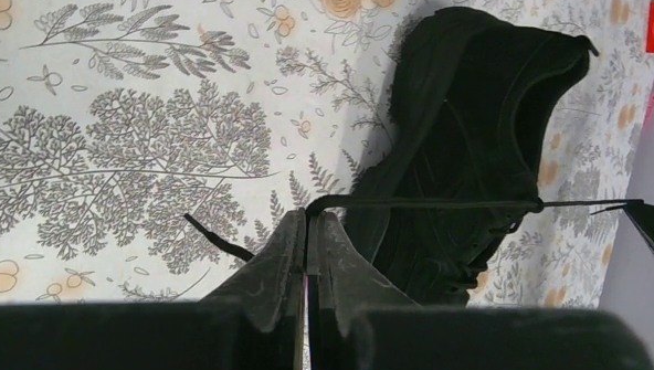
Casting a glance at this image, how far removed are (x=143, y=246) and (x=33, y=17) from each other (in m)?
0.121

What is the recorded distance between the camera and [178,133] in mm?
249

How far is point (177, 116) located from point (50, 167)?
65 mm

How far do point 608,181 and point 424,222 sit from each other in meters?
0.557

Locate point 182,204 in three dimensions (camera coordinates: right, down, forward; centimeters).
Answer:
(-7.9, 1.1, 26.0)

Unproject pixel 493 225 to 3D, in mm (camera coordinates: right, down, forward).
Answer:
(109, 27, 315)

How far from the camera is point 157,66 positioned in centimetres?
23.3

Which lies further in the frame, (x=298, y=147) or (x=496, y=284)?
(x=496, y=284)

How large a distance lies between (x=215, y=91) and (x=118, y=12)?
6.3 centimetres

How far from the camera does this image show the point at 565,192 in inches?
24.63

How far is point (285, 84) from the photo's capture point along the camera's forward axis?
288mm

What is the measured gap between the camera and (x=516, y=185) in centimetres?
30.4

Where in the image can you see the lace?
(424, 205)

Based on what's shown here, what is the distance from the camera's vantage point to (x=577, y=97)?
1.937 feet

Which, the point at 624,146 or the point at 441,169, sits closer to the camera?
the point at 441,169

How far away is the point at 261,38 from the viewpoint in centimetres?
26.9

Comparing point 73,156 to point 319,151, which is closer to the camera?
point 73,156

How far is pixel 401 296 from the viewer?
0.265ft
